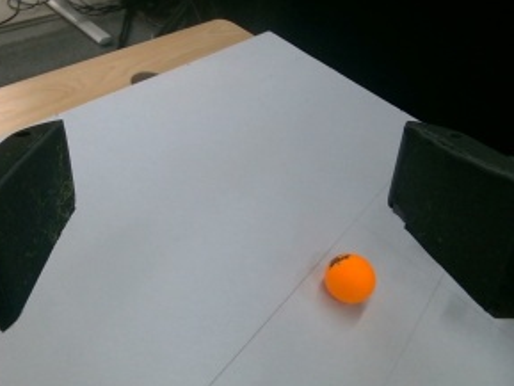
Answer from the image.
Edge to edge, the orange ball spans 4 cm.
As far as I can tell, the orange ball is 30 cm from the camera.
